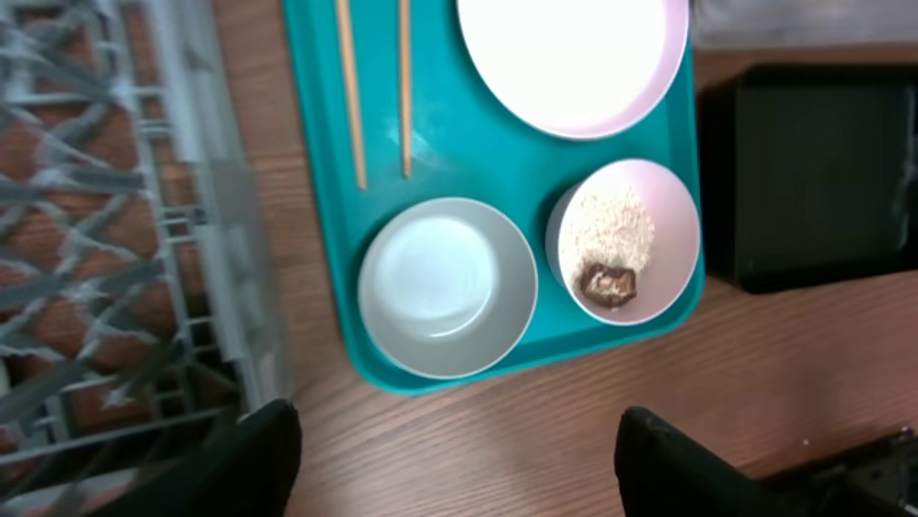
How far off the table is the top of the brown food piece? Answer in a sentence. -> The top of the brown food piece is 1.3 in above the table.
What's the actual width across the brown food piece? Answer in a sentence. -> The brown food piece has a width of 1.2 in.
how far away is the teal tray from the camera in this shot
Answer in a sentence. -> The depth of the teal tray is 13.5 in.
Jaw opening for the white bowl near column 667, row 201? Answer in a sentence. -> The breadth of the white bowl near column 667, row 201 is about 4.5 in.
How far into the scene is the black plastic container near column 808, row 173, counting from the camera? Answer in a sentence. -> The picture puts the black plastic container near column 808, row 173 at a depth of 17.1 in.
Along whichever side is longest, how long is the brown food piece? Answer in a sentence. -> Taking its longest dimension, the brown food piece measures about 1.8 in.
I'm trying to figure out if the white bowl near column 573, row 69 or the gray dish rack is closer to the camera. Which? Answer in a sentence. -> Between the white bowl near column 573, row 69 and the gray dish rack, the one more in the foreground is the gray dish rack.
